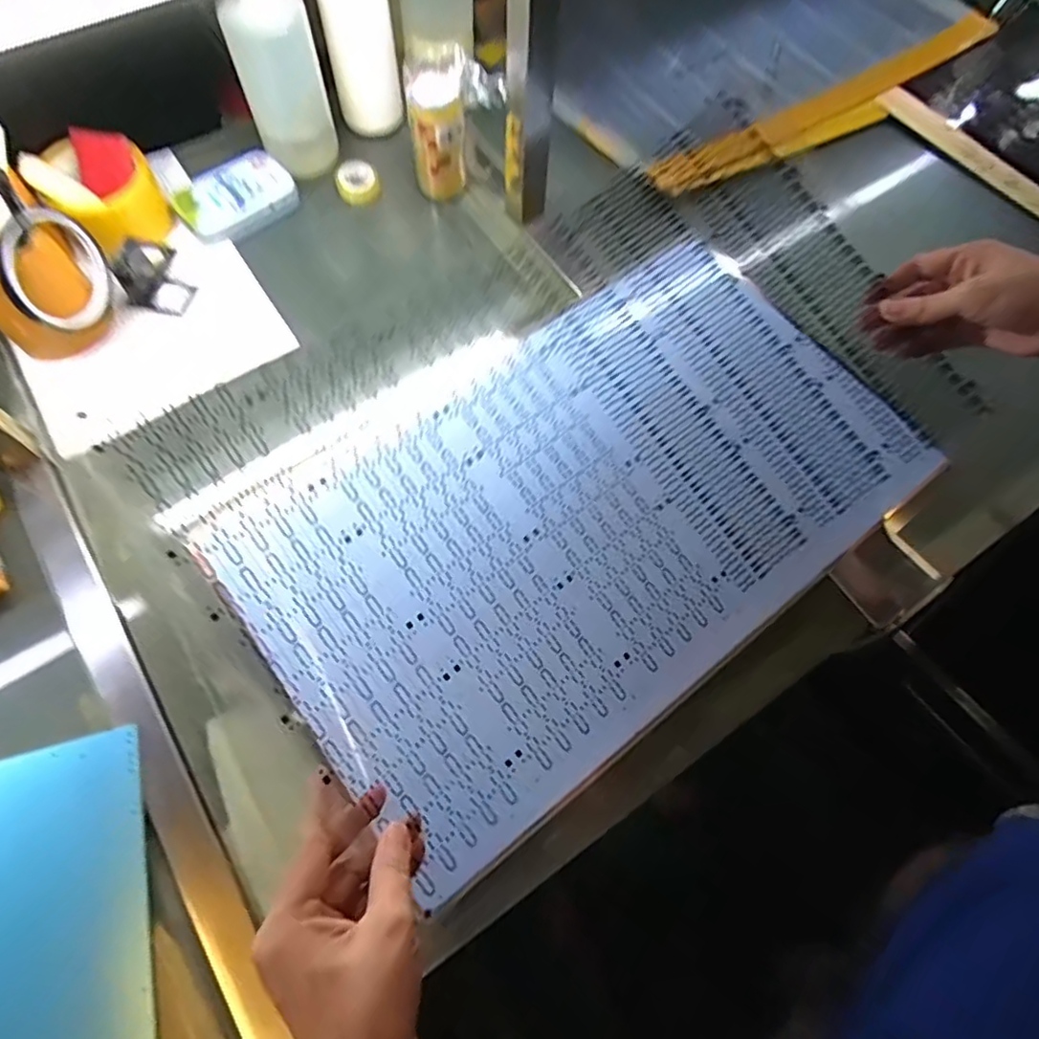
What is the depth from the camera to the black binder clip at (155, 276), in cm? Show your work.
Edges: (120, 287), (196, 287)
Actual span parallel to the image plane ≈ 6.8 cm
Span in the image = 196 - 120 = 76 px
Focal length ≈ 620 px
Distance from the camera = focal length × actual span / span in the image = 620 × 6.8 / 76 = 55.5 cm
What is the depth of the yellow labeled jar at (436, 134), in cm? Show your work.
Edges: (432, 67), (442, 202)
Actual span parallel to the image plane ≈ 13.4 cm
Span in the image = √((442 - 432)² + (202 - 67)²) = 135 px
Distance from the camera = focal length × actual span / span in the image = 620 × 13.4 / 135 = 61.5 cm
